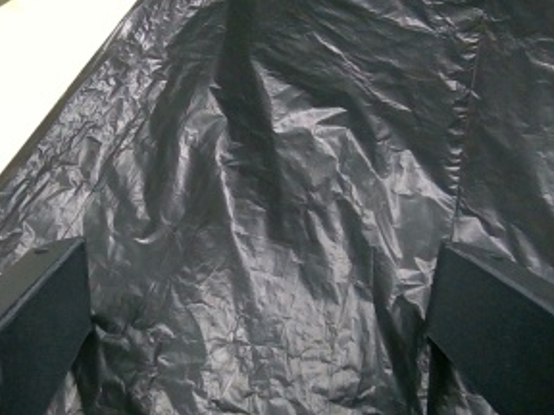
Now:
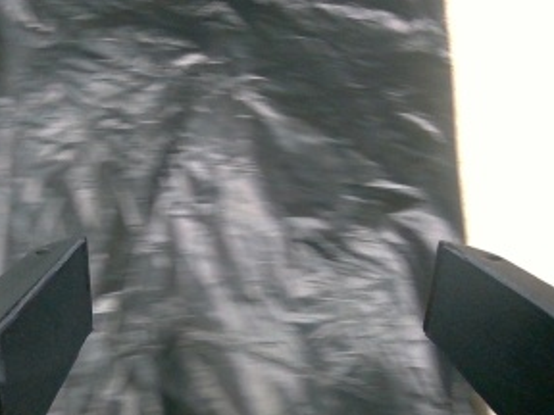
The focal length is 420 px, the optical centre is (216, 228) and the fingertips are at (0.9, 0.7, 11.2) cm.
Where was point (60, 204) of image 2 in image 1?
[340, 146]
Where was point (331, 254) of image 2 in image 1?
out of view
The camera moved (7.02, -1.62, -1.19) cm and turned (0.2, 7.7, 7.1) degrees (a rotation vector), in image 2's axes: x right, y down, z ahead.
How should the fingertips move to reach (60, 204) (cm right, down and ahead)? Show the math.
Match in image 1: (340, 146)
Lens distortion: small
Without the rotation = (340, 146) rotated by (-0.2, -7.7, -7.1) degrees = (270, 139)
Parallax in x = 270 − 60 = 210 px
Pixels from centre = 270 − 216 = 54 px
Depth = (focal length × move right − pixels from centre × move ahead) ÷ parallax = (420 × 7.02 − 54 × (-1.19)) ÷ 210 = (2948.4 − (-64.26)) ÷ 210 = 3012.66 ÷ 210 = 14.3 cm
Right of the camera = (x − centre x) × depth ÷ focal length = (60 − 216) × 14.3 ÷ 420 = -5.3 cm
Down from the camera = (y − centre y) × depth ÷ focal length = (204 − 228) × 14.3 ÷ 420 = -0.8 cm
Offset = (right, down, depth) − fingertips = (-5.3, -0.8, 14.3) − (0.9, 0.7, 11.2) = (-6.2, -1.5, 3.1) cm
Between the fingers? no
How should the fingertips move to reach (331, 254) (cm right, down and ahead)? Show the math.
Match in image 1: out of view, so can't triangulate
Depth by eye ≈ 13.9 cm
Right of the camera = (x − centre x) × depth ÷ focal length = (331 − 216) × 13.9 ÷ 420 = 3.8 cm
Down from the camera = (y − centre y) × depth ÷ focal length = (254 − 228) × 13.9 ÷ 420 = 0.9 cm
Offset = (right, down, depth) − fingertips = (3.8, 0.9, 13.9) − (0.9, 0.7, 11.2) = (2.9, 0.2, 2.7) cm
Between the fingers? no
